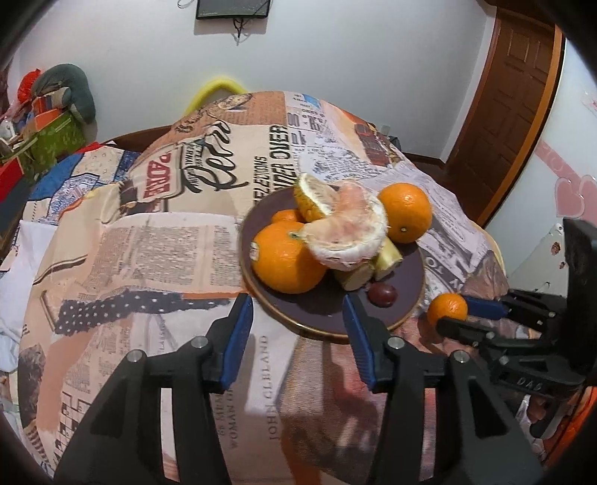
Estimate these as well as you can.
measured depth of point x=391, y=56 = 1137 mm
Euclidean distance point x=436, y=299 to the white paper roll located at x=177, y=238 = Not visible
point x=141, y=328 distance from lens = 134 mm
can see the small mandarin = Yes
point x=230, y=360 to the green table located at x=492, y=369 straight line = Not in the image
